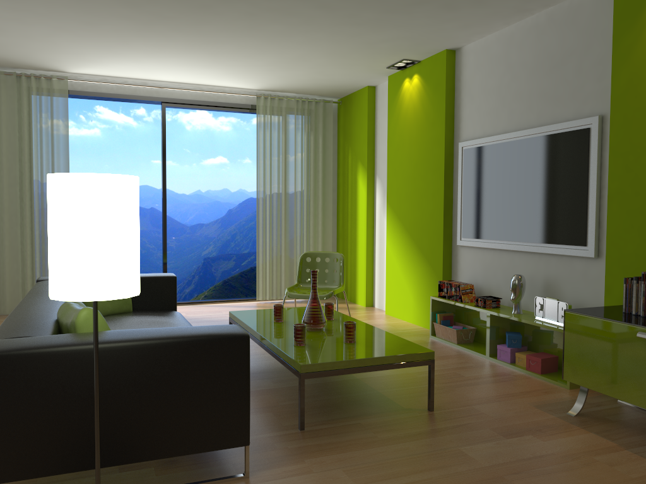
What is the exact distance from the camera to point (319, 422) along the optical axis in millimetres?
3007

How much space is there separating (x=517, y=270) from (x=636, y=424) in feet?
5.32

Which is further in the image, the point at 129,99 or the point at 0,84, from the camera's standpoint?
the point at 129,99

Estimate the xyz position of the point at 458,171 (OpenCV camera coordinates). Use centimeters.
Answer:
(123, -65, 509)

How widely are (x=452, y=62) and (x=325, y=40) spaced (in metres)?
1.21

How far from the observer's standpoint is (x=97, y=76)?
6.23 m

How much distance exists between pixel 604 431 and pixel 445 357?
1.56m

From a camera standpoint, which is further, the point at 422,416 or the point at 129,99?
the point at 129,99

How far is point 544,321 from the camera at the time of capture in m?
3.92

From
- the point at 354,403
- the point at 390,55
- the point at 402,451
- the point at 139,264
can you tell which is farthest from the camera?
the point at 390,55

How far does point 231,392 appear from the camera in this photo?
2304 mm

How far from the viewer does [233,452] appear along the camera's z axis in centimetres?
262

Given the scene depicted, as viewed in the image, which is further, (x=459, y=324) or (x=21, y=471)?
(x=459, y=324)

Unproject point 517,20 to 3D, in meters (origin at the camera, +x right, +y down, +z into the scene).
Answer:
(1.51, -1.73, 4.35)

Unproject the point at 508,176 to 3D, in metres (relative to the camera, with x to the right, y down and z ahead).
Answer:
(1.48, -0.52, 4.47)

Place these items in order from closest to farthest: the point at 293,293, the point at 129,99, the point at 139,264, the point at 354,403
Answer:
1. the point at 139,264
2. the point at 354,403
3. the point at 293,293
4. the point at 129,99

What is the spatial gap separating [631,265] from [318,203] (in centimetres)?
440

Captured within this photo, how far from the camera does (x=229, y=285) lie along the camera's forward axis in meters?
13.1

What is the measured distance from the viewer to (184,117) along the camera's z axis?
41.7 ft

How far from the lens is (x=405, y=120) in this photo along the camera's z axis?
5802mm

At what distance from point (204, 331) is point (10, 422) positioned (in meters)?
0.76

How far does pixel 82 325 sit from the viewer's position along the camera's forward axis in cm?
233

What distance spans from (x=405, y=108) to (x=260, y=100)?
78.9 inches
